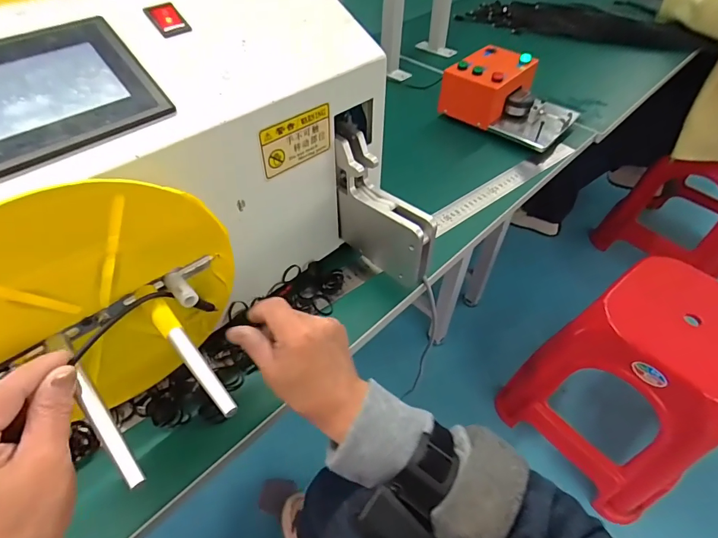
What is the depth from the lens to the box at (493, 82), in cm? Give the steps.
Edges: (450, 65), (529, 89)
Actual size parallel to the image plane ≈ 14.9 cm
Apparent size = sqrt((529 - 450)^2 + (89 - 65)^2) = 83 px
Focal length ≈ 410 px
Depth = focal length * actual size / apparent size = 410 * 14.9 / 83 = 73.6 cm
